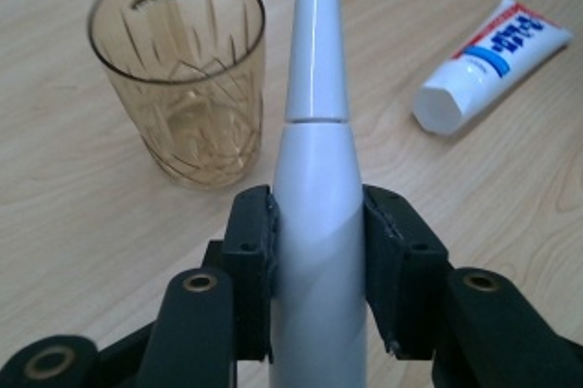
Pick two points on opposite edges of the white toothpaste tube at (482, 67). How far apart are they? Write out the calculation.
Actual span ≈ 4.2 cm
Edges: (462, 47), (506, 91)
Apparent span = √((506 − 462)² + (91 − 47)²) = 62 px
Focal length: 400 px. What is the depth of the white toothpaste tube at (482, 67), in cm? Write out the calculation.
Depth = focal length × actual span / apparent span = 400 × 4.2 / 62 = 27.1 cm
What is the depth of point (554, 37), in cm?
29.0
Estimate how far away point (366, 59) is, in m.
0.296
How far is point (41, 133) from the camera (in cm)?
26.2
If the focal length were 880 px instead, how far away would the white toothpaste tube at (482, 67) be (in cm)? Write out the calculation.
Depth = focal length × actual span / apparent span = 880 × 4.2 / 62 = 59.6 cm
